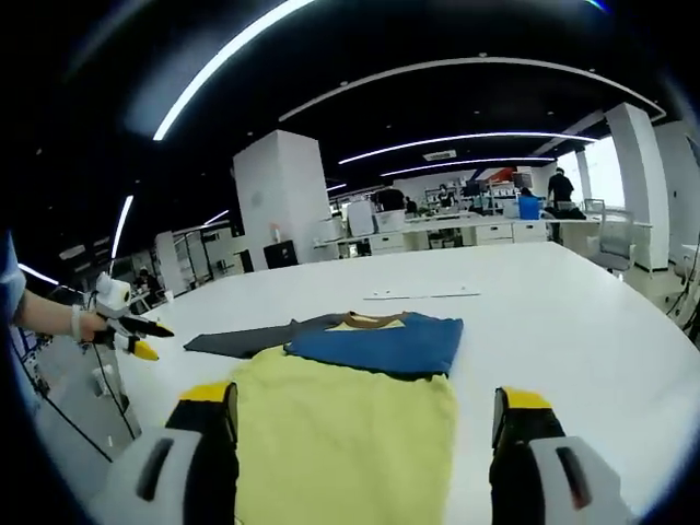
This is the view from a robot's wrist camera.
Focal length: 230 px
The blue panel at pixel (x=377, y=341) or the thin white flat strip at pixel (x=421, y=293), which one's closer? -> the blue panel
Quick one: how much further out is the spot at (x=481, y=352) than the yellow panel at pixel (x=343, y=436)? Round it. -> 9 centimeters
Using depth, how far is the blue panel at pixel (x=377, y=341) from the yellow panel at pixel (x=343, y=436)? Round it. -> 18 centimeters
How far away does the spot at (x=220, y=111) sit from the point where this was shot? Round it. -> 170 centimeters
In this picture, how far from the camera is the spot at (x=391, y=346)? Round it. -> 34 centimeters
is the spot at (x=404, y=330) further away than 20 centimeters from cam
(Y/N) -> Y
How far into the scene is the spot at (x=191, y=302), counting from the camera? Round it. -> 100 centimeters
